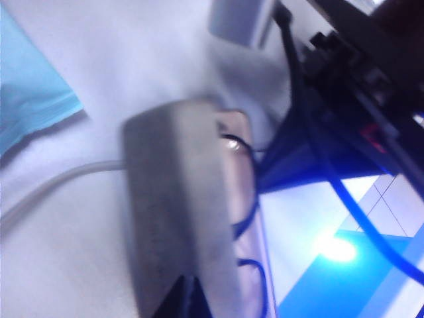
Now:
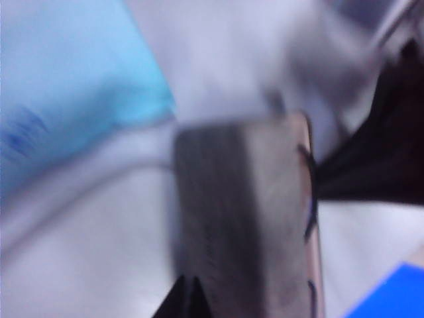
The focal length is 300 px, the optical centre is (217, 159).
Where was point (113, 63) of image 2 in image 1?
[10, 73]
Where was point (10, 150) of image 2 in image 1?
out of view
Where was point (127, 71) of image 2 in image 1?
[26, 80]
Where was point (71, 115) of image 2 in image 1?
out of view
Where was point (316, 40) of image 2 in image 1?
hidden
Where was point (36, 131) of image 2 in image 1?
out of view
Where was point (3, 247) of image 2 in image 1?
out of view
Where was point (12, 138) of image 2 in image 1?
out of view
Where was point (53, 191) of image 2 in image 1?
out of view
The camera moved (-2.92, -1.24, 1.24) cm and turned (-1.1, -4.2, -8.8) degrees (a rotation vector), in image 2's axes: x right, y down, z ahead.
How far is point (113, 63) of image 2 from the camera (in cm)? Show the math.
Same point in image 1: (10, 73)
Lens distortion: small
Corrected for the turn = (10, 73) rotated by (1.1, 4.2, 8.8) degrees = (55, 43)
Parallax in x = 55 - 113 = -58 px
Pixels from centre = 55 - 217 = -162 px
Depth = (focal length × move right - pixels from centre × move ahead) / parallax = (300 × (-2.92) - (-162) × 1.24) / (-58) = (-876 - (-200.88)) / (-58) = -675.12 / (-58) = 11.6 cm
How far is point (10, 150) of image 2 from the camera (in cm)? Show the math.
Same point in image 1: out of view, so can't triangulate
Depth by eye ≈ 10.8 cm
